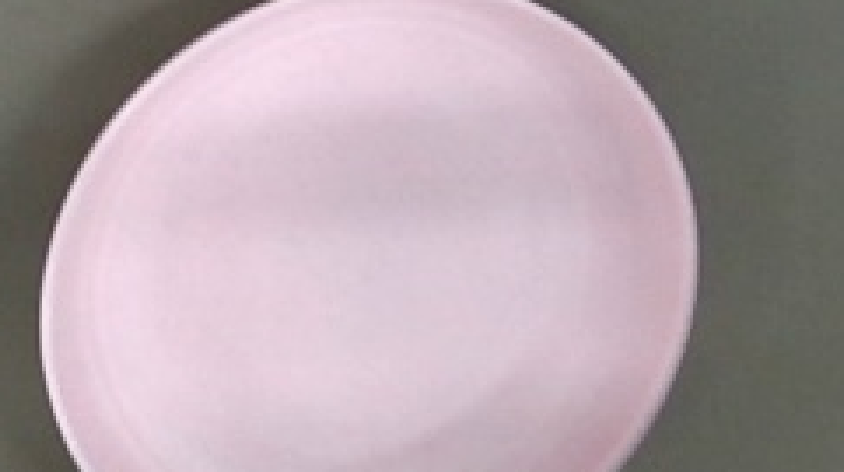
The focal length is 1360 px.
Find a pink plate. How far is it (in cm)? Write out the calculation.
Location: (372, 267)
Opposite edges: (43, 290), (691, 290)
Size in pixels = 691 - 43 = 648 px
True size ~ 19.8 cm
Depth = focal length * true size / size in pixels = 1360 * 19.8 / 648 = 41.6 cm
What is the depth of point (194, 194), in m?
0.40
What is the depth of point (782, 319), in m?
0.47
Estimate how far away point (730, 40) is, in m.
0.44
